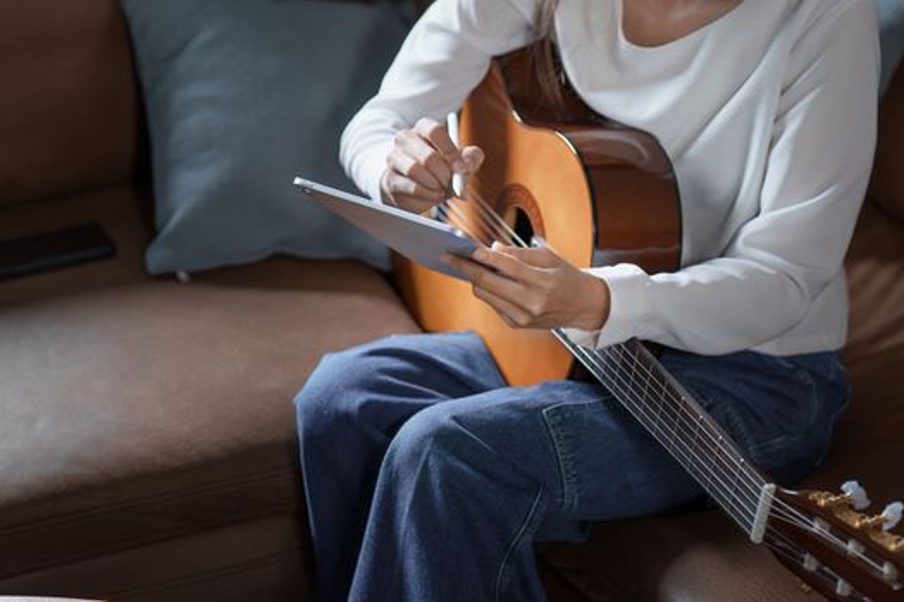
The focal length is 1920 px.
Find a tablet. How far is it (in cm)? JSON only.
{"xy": [395, 227], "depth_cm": 190.4}
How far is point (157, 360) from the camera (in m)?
2.25
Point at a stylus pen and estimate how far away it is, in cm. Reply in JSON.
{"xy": [455, 141], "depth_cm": 235.4}
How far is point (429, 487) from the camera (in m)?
1.97
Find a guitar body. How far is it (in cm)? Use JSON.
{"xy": [550, 203], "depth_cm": 208.0}
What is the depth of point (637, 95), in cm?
209.9
